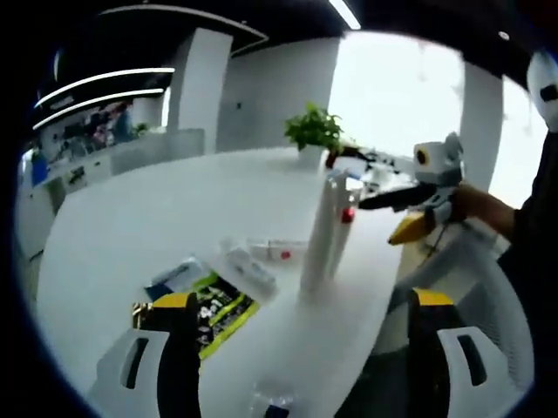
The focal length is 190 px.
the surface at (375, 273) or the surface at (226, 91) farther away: The surface at (226, 91).
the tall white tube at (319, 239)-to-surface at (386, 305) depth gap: 5.6 cm.
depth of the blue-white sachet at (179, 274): 24.3 cm.
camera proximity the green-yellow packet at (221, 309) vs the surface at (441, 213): The surface at (441, 213).
